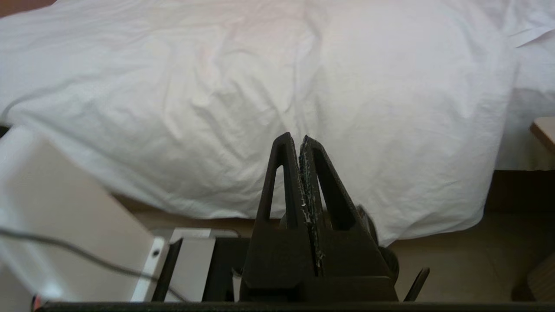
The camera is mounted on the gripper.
the spot at pixel [196, 79] depth: 64 cm
the spot at pixel [207, 114] or the spot at pixel [29, 200] farther away: the spot at pixel [207, 114]
the spot at pixel [395, 88] z distance from camera: 51 cm
depth reading for the spot at pixel [373, 152]: 52 cm
the spot at pixel [368, 119] distance to camera: 52 cm
